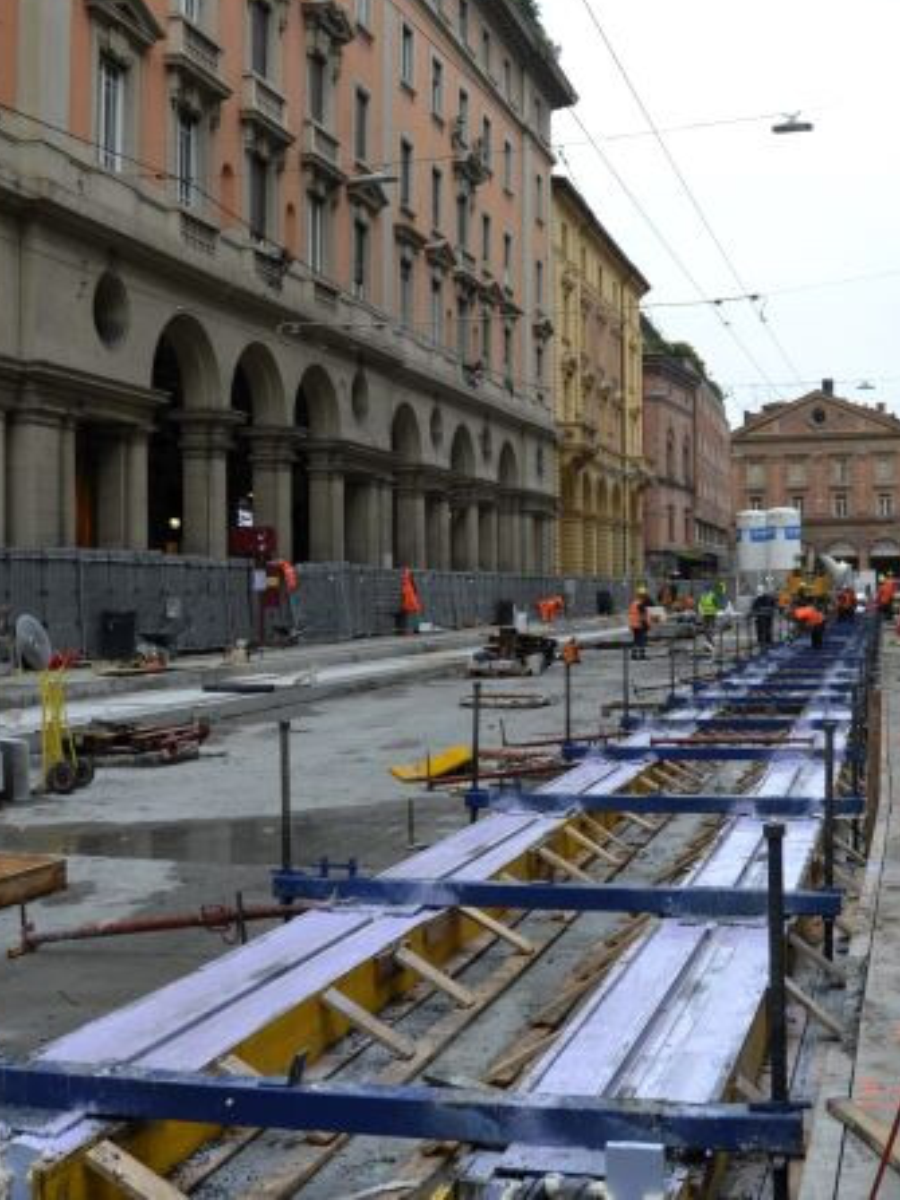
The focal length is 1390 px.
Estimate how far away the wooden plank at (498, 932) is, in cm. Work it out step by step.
Edges: (467, 906), (534, 953)
True size: about 36.8 cm
Apparent size = sqrt((534 - 467)^2 + (953 - 906)^2) = 82 px
Distance = focal length * true size / apparent size = 1390 * 36.8 / 82 = 623.8 cm
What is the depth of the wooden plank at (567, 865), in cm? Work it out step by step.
Edges: (538, 846), (592, 882)
True size: about 33.7 cm
Apparent size = sqrt((592 - 538)^2 + (882 - 846)^2) = 65 px
Distance = focal length * true size / apparent size = 1390 * 33.7 / 65 = 720.7 cm
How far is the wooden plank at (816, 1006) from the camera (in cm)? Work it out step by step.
Edges: (786, 983), (847, 1038)
True size: about 29.6 cm
Apparent size = sqrt((847 - 786)^2 + (1038 - 983)^2) = 82 px
Distance = focal length * true size / apparent size = 1390 * 29.6 / 82 = 501.8 cm
